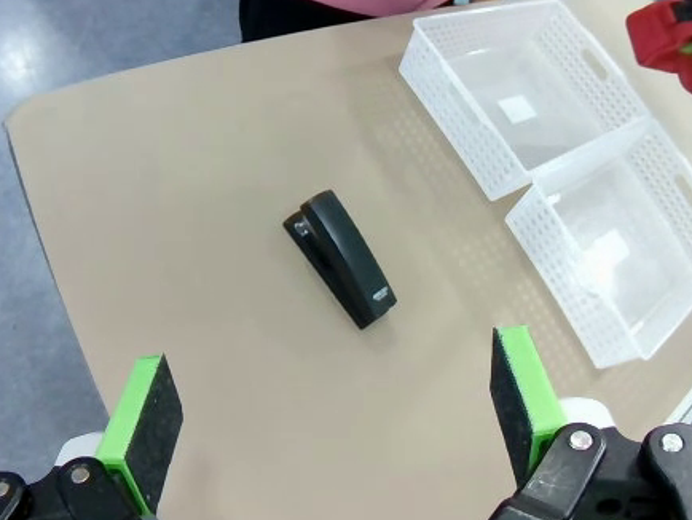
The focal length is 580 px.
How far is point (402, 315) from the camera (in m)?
0.506
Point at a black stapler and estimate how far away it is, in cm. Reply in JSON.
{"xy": [321, 227], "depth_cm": 47.0}
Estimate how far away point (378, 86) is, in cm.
64.0
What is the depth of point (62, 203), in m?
0.476
